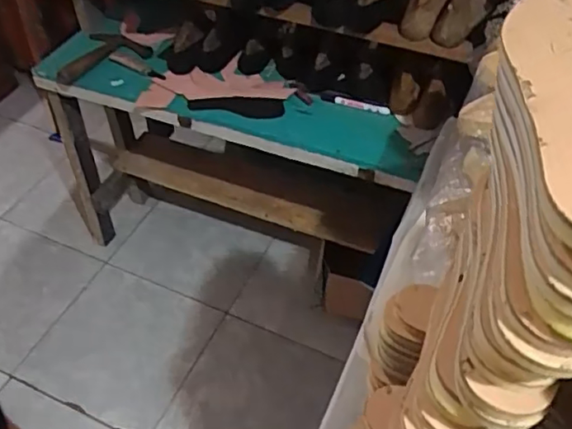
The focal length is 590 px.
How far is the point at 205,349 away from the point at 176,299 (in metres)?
0.197

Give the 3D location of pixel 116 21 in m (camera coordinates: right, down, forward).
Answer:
(-0.447, -0.511, 1.544)

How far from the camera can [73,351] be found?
1.599 meters

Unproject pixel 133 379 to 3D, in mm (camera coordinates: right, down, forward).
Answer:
(-408, 440, 1565)

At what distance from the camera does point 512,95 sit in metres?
0.306

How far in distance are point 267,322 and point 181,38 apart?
78.6cm

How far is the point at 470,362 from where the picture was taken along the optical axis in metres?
0.311

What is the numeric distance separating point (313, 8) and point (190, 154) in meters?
0.861

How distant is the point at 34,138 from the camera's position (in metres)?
2.271

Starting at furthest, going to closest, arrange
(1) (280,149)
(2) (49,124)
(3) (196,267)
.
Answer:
1. (2) (49,124)
2. (3) (196,267)
3. (1) (280,149)

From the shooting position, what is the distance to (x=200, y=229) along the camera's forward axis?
6.293ft

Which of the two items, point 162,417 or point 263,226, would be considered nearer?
point 162,417

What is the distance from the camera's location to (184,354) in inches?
63.41

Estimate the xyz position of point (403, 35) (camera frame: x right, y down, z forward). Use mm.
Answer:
(222, -339, 1122)

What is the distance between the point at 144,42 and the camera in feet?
4.784

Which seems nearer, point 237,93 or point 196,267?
point 237,93

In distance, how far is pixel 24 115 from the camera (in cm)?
236.7

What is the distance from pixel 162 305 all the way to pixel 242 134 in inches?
27.25

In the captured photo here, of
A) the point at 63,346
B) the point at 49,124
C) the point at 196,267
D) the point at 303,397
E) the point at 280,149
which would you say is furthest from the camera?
the point at 49,124

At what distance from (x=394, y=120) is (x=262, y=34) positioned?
34.1cm

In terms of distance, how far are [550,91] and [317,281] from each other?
4.588ft

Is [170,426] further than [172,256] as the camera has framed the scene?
No

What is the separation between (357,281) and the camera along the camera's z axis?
1.535 metres
